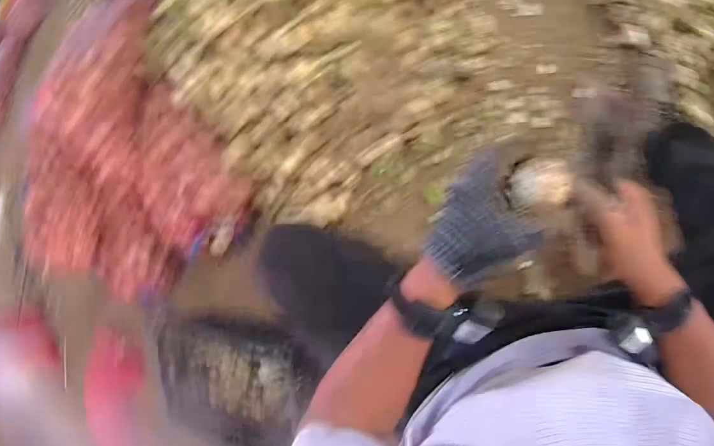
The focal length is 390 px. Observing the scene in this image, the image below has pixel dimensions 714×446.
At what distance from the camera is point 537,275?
73.4 cm

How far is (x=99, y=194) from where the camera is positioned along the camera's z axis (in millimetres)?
875

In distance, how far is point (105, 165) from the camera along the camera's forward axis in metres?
0.837

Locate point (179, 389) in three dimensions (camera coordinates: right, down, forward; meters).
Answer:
(-0.506, 0.470, 0.958)

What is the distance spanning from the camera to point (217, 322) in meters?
0.932

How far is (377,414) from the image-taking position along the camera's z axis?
356 millimetres

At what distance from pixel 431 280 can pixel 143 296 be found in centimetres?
98.2

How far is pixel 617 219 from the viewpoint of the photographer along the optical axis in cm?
29.9

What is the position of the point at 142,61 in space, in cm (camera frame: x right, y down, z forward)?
(-49.1, -36.1, 73.8)

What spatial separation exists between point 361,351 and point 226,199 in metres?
0.606

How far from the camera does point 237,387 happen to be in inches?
35.71

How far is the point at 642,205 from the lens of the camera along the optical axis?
29.0cm

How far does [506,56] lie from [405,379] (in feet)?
2.285

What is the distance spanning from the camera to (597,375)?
272 mm

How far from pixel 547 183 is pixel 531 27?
24.07 inches

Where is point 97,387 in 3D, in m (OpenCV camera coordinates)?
(-1.001, 0.632, 1.161)
